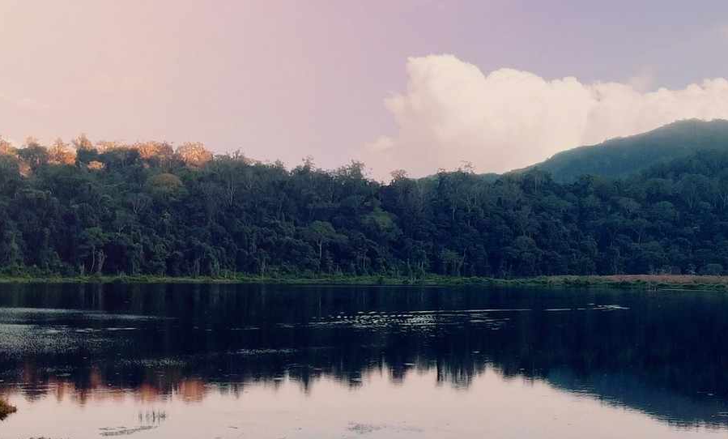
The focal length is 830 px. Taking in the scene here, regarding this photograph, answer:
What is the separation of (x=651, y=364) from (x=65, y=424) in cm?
5166

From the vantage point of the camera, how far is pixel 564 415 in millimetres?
50508

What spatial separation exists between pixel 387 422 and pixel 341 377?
17379mm

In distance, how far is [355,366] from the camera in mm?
71332

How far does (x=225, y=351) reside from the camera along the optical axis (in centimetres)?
8020

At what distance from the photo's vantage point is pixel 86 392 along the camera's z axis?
56.7 meters

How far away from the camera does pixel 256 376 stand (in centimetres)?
6471

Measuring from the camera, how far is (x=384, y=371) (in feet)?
225

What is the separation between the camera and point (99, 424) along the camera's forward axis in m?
46.6

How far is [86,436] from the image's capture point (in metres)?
43.3

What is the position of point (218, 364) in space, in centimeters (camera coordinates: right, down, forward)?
(-1240, 1258, 7148)

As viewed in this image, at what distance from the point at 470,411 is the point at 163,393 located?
829 inches

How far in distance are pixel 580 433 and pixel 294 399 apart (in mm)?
19447

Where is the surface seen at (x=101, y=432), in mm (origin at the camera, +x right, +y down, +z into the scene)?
(-13800, 11397, 44153)

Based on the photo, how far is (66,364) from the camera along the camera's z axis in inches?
2755

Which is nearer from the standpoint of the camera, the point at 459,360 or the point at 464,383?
the point at 464,383

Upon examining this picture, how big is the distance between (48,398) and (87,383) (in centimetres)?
617

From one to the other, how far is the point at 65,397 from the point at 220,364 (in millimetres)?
18094

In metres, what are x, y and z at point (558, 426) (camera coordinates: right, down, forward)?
(11.41, 12.19, 47.09)
